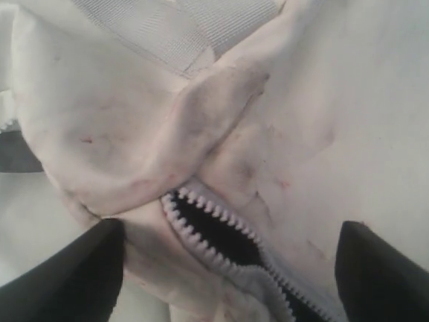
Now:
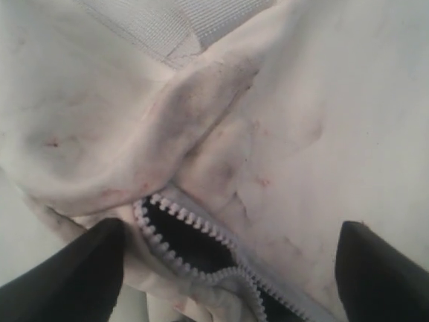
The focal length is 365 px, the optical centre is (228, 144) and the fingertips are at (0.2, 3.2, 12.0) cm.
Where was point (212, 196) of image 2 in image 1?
[235, 193]
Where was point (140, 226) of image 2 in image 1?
[170, 220]
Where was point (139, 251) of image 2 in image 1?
[169, 249]
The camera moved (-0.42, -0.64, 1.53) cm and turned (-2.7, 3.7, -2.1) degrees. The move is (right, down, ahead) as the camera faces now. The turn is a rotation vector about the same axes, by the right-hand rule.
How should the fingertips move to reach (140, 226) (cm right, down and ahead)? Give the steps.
Same point in image 1: (170, 220)
Lens distortion: small
Corrected for the turn = (170, 220) rotated by (2.7, -3.7, 2.1) degrees = (144, 200)
Parallax in y = 200 - 226 = -26 px
Pixels from centre = 200 - 144 = 56 px
Depth = (focal length · move down - pixels from centre · move ahead) / parallax = (365 · (-0.64) - 56 · 1.53) / (-26) = (-233.6 - 85.68) / (-26) = -319.28 / (-26) = 12.3 cm
Right of the camera = (x - centre x) · depth / focal length = (140 - 228) · 12.3 / 365 = -3.0 cm
Down from the camera = (y - centre y) · depth / focal length = (226 - 144) · 12.3 / 365 = 2.8 cm
From the fingertips = (right, down, depth) - fingertips = (-3.0, 2.8, 12.3) - (0.2, 3.2, 12.0) = (-3.2, -0.4, 0.3) cm
Between the fingers? maybe
